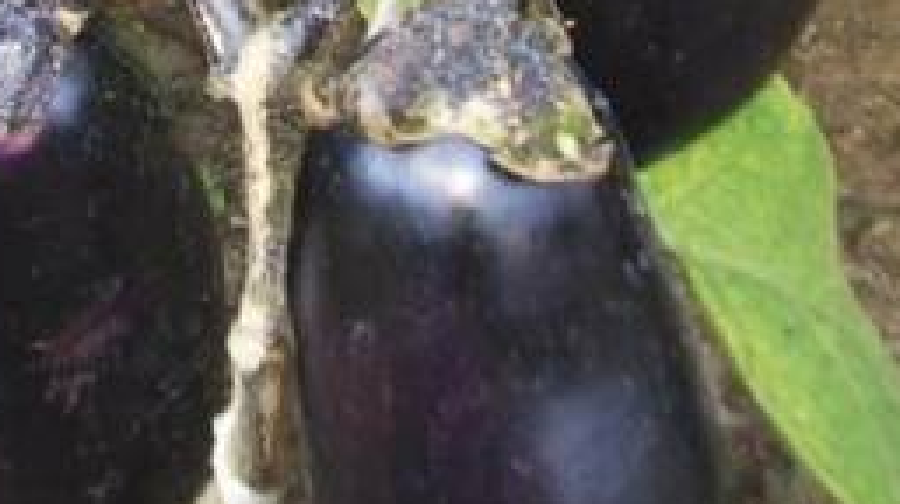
**From the viewpoint of this shot, is the eggplant calyx at <478, 92> under 500 mm away?**
No

**At what distance from the camera does the point at <597, 376> appear? I need it in millimeters. Just the number.**
923

**What distance is the point at <407, 285> from the camera at? I need it in millimeters. Just the number.**
917

**What's the depth to the point at <358, 208>? I need it in millimeters. Just the number.**
920

**I need to know if the point at <663, 323> is closer than 2000 mm to the camera.**
Yes

